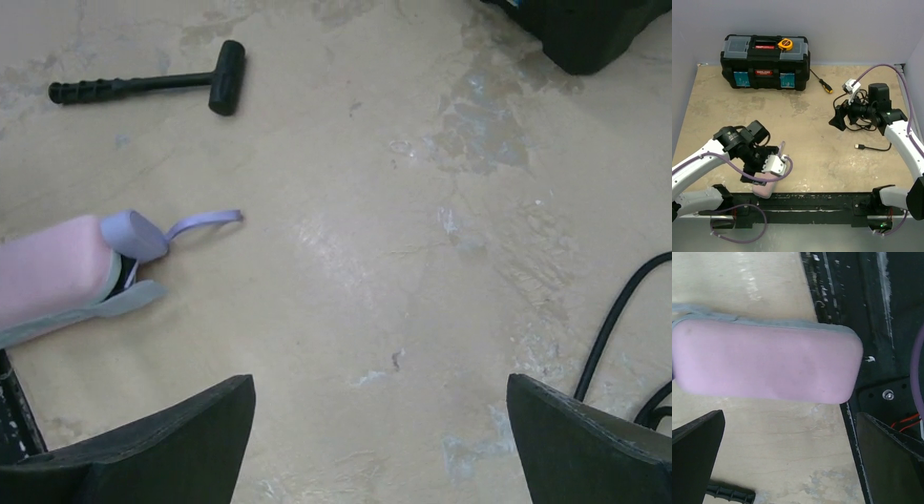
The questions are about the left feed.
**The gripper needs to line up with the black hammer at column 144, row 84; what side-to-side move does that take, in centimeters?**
left 22.9

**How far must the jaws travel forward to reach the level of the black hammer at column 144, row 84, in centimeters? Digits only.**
35.8

